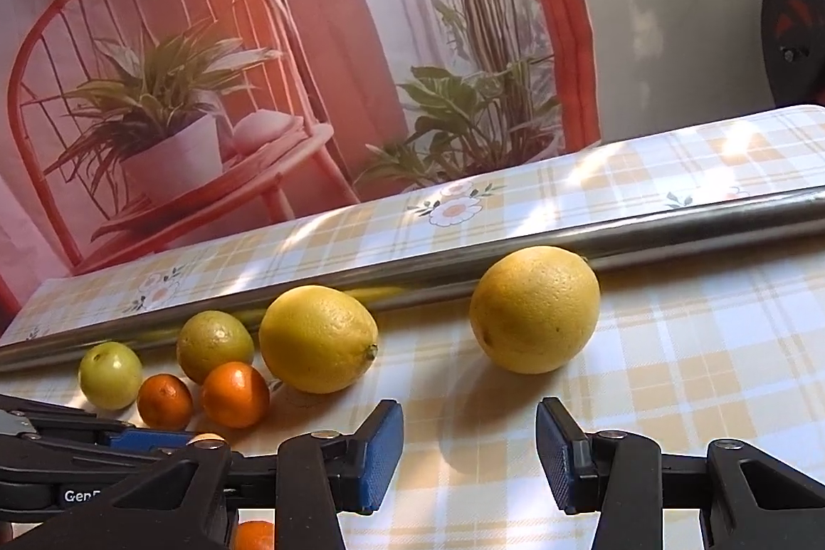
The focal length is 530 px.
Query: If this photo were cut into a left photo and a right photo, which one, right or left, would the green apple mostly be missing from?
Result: right
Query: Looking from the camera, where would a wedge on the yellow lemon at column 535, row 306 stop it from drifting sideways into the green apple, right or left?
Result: left
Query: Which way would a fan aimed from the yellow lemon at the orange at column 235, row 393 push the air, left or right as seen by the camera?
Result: left
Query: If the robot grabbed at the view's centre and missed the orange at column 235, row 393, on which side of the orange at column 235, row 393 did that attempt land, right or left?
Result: right
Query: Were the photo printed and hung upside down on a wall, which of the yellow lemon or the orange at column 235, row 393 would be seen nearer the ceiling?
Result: the orange
